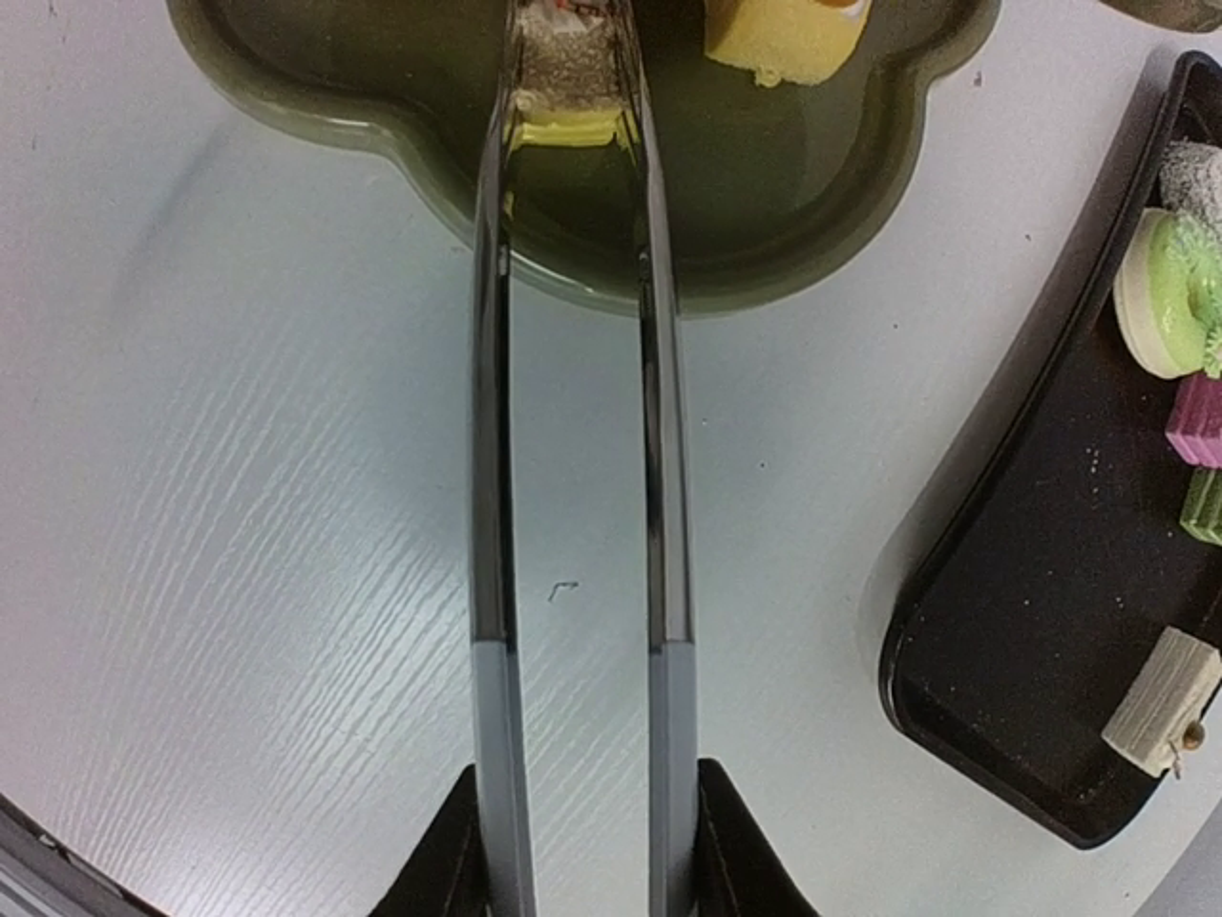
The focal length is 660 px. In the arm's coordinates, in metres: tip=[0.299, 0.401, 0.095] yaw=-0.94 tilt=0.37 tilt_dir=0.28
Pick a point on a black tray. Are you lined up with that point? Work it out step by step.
Black tray: pixel (1032, 650)
Spot straight below the gripper: (549, 603)
Error right in the picture ~ 0.192 m
Error up in the picture ~ -0.041 m
Picture right, in the arm's axes = (cos(yaw), sin(yaw)) = (cos(-0.94), sin(-0.94)) = (0.590, -0.808)
Picture up, in the arm's axes = (-sin(yaw), cos(yaw)) = (0.808, 0.590)
Move = error right * picture right + error up * picture up = 0.192 * (0.590, -0.808) + (-0.041) * (0.808, 0.590) = (0.080, -0.179) m
New position = tip + move = (0.299, 0.401) + (0.080, -0.179) = (0.379, 0.222) m
Distance to move = sqrt(0.080**2 + (-0.179)**2) = 0.196 m
Lined up (within 0.02 m)? 0.196 >= 0.02, so no
